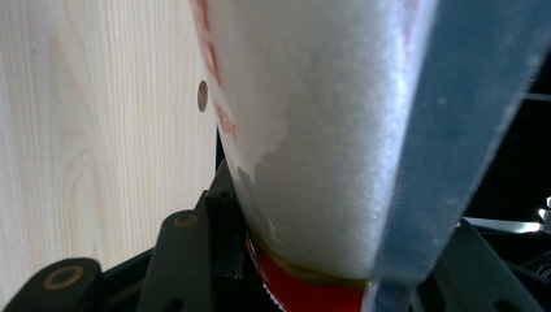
Question: Point <264, 128> is how far from the camera?
Answer: Point <264, 128> sits about 2.1 in away.

Question: The bag at <312, 161> is how far from the camera?
Answer: The bag at <312, 161> sits about 2.0 in away.

Question: Point <50, 96> is how far from the camera?
Answer: Point <50, 96> sits about 6.8 in away.

Question: Point <391, 131> is how far from the camera?
Answer: Point <391, 131> sits about 1.8 in away.

Question: Point <83, 78> is how far from the camera?
Answer: Point <83, 78> sits about 7.8 in away.

Question: Point <17, 55> is how far from the camera?
Answer: Point <17, 55> sits about 5.9 in away.

Question: What is the Euclidean distance between point <264, 128> and the bag at <312, 161>?
Answer: It comes to 0.4 in.

